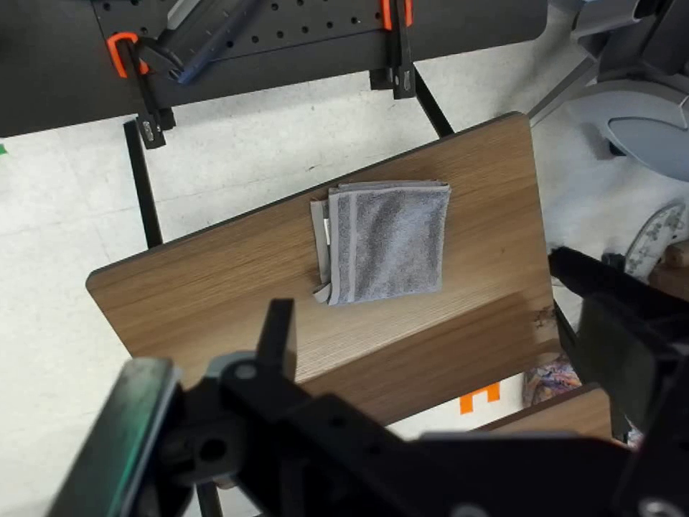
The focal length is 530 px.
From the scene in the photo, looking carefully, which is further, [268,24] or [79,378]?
[79,378]

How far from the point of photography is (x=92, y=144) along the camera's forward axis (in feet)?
4.271

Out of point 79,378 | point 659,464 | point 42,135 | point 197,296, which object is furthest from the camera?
point 79,378

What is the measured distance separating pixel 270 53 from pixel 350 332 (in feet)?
1.384

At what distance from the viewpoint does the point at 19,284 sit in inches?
55.85

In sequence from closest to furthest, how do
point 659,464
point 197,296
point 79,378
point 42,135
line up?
point 659,464 < point 197,296 < point 42,135 < point 79,378

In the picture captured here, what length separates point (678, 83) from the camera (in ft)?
2.431

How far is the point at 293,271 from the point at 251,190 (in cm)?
73.2

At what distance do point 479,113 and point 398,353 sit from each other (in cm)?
86.6

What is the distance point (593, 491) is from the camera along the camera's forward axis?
8.2 centimetres

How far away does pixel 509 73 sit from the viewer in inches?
55.94

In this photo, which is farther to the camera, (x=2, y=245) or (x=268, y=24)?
(x=2, y=245)

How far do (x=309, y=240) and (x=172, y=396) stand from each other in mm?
638

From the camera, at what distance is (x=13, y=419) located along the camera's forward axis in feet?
5.221

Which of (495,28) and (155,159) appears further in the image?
(155,159)

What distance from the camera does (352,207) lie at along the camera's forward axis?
2.364ft

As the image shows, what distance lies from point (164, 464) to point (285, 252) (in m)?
0.648

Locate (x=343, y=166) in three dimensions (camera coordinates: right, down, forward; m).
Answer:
(-0.003, -0.253, 1.458)

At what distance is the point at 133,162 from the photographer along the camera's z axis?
3.817ft

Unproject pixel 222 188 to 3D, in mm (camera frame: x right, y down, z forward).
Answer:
(-326, -188, 1420)

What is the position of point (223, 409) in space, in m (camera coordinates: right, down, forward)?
(-0.025, 0.032, 0.111)

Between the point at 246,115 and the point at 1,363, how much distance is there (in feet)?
3.248

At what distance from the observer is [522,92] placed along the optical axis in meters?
1.450
